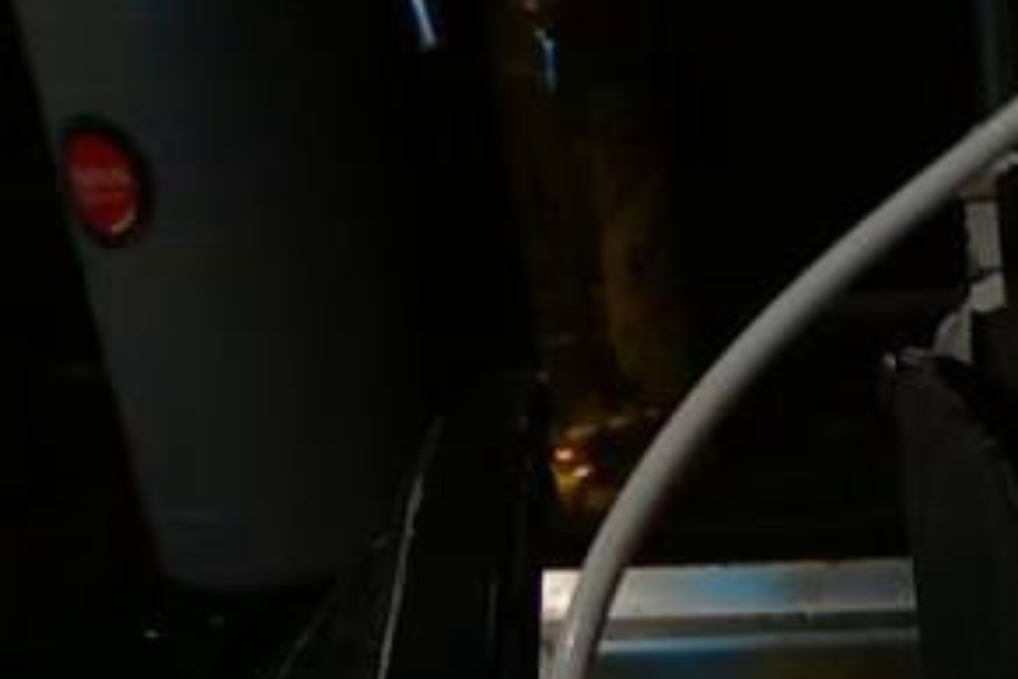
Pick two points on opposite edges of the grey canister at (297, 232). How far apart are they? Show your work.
Real size ≈ 12.4 cm
Endpoints: (89, 285), (418, 202)
Size in the image = √((418 − 89)² + (285 − 202)²) = 339 px
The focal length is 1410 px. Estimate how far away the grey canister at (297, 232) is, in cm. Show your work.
Depth = focal length × real size ÷ size in the image = 1410 × 12.4 ÷ 339 = 51.6 cm
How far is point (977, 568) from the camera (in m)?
0.09
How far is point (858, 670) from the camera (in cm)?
48.5
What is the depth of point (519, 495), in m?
0.09
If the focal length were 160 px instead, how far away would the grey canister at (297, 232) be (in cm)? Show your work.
Depth = focal length × real size ÷ size in the image = 160 × 12.4 ÷ 339 = 5.9 cm
